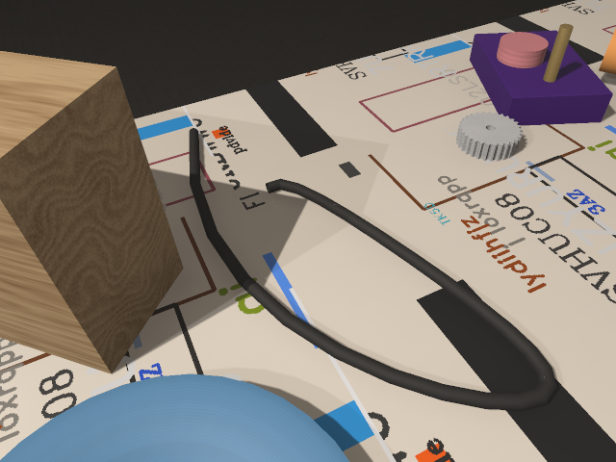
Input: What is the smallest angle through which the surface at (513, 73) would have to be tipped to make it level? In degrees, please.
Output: 0 degrees.
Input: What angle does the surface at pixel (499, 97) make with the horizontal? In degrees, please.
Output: 90 degrees.
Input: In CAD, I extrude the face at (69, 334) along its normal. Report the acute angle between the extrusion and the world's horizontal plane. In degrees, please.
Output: 0 degrees.
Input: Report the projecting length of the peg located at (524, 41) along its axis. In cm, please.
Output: 1.2 cm.
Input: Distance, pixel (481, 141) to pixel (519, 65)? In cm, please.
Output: 8.1 cm.
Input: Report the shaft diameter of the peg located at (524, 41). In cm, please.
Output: 3.1 cm.
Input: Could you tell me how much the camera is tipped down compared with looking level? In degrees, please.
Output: 45 degrees.
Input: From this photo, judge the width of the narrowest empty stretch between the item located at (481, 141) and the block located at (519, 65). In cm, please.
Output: 0.6 cm.
